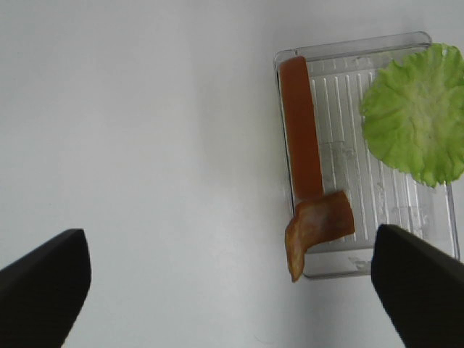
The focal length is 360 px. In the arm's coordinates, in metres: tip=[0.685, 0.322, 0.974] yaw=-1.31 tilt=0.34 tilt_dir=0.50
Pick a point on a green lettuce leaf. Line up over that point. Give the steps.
Green lettuce leaf: at (413, 103)
Spot straight below the gripper: (244, 181)
Gap right in the picture ≈ 0.149 m
Gap up in the picture ≈ 0.077 m
Picture right, in the arm's axes = (cos(yaw), sin(yaw)) = (cos(-1.31), sin(-1.31)) = (0.258, -0.966)
Picture up, in the arm's axes = (-sin(yaw), cos(yaw)) = (0.966, 0.258)
Move = gap right · picture right + gap up · picture up = 0.149 · (0.258, -0.966) + 0.077 · (0.966, 0.258) = (0.113, -0.124) m
Target = tip + move = (0.685, 0.322) + (0.113, -0.124) = (0.798, 0.198) m
Distance to move = √(0.113² + (-0.124)²) = 0.168 m
Lined up to begin with (within 0.02 m)? 0.168 ≥ 0.02, so no
